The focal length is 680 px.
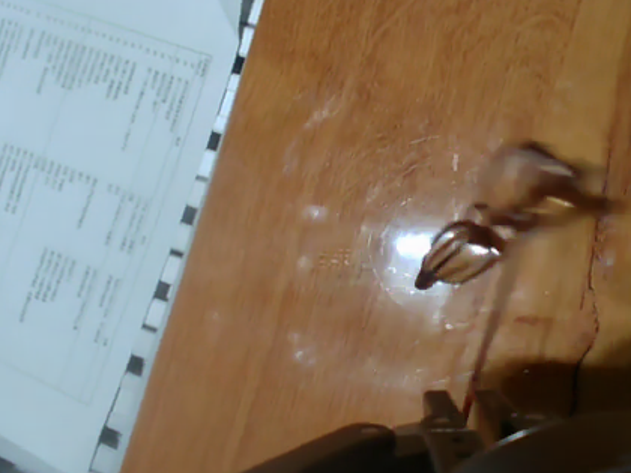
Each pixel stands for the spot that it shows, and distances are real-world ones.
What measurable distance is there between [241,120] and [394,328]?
0.144 m

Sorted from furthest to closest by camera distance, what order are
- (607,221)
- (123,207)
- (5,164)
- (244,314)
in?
(5,164)
(123,207)
(244,314)
(607,221)

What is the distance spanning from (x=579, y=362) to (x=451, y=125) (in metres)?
0.135

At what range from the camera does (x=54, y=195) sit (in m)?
0.422

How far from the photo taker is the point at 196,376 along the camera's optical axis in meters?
0.386

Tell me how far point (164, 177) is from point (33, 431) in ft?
0.566

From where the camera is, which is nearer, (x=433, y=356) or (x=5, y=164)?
(x=433, y=356)

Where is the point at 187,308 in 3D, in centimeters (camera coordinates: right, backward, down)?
(-7.3, -39.0, 4.1)

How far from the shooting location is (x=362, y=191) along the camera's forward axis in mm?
363

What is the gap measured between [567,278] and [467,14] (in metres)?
0.144

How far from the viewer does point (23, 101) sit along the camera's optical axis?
43.2 centimetres

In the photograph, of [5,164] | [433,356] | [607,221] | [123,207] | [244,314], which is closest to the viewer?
[607,221]

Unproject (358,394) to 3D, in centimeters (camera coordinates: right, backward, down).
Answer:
(2.3, -35.8, 8.4)

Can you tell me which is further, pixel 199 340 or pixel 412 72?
pixel 199 340

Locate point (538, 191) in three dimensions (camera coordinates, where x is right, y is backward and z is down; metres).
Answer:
(0.112, -0.336, -0.023)

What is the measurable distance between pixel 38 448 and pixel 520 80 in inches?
13.63

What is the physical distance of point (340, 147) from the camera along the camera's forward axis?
1.207 feet

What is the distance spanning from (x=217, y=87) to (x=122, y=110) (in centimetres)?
6.2

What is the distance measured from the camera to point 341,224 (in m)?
0.365

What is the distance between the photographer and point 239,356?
379 mm

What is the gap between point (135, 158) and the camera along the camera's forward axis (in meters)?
0.406

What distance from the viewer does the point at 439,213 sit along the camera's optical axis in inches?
13.78

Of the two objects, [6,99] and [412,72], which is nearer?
[412,72]
